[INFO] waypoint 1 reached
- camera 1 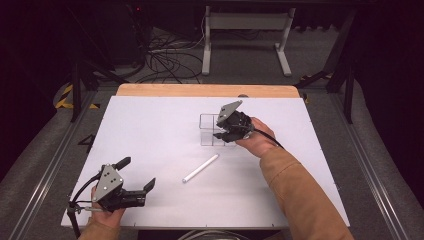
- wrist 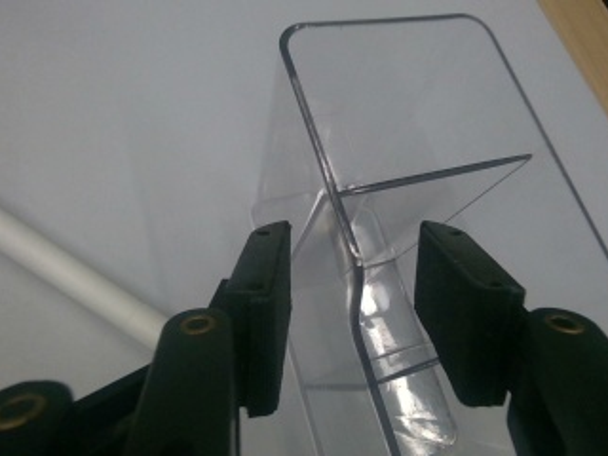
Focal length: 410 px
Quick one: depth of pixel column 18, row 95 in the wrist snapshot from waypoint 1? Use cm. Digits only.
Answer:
18.6
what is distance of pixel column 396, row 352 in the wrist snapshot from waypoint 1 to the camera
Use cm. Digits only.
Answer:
18.1
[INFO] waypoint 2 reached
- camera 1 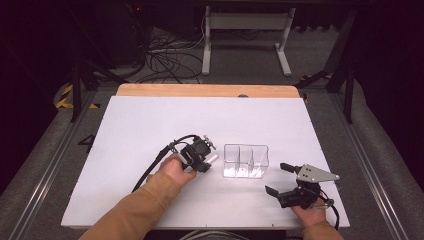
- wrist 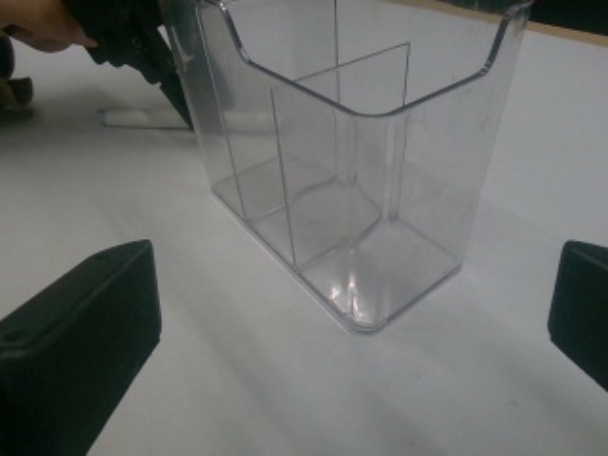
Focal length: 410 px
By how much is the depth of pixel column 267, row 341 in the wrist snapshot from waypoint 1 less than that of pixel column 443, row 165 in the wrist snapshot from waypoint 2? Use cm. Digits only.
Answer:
5.6
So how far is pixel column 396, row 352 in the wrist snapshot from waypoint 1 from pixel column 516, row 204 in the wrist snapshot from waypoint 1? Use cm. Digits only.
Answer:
8.7
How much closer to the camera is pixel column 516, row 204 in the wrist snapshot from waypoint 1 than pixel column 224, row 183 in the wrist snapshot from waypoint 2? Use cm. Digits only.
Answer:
7.2
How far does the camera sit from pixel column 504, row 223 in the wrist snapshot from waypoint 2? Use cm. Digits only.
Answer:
19.3
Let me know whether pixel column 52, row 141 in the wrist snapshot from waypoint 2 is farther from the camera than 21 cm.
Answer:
yes
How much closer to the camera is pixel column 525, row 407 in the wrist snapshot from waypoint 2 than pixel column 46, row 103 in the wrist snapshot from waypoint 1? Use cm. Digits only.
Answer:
6.0
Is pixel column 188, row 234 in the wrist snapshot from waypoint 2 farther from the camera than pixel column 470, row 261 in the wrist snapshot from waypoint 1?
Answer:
yes
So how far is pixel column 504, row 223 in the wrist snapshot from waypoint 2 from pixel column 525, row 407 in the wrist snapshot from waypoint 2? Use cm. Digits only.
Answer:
9.1
